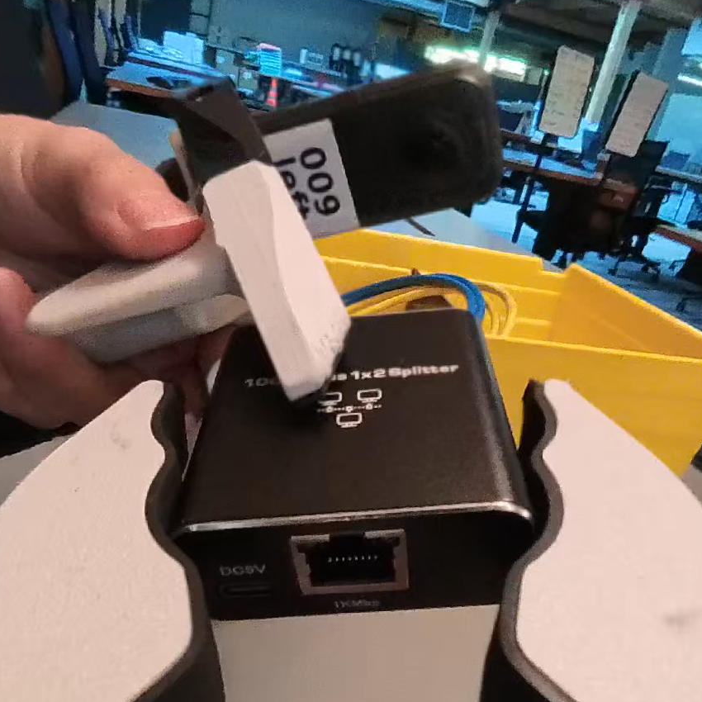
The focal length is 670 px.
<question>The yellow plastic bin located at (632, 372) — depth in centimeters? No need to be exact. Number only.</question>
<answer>35</answer>
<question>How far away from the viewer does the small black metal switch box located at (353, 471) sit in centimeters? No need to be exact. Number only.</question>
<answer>9</answer>
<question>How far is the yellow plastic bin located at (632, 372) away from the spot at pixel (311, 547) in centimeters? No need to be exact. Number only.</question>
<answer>31</answer>
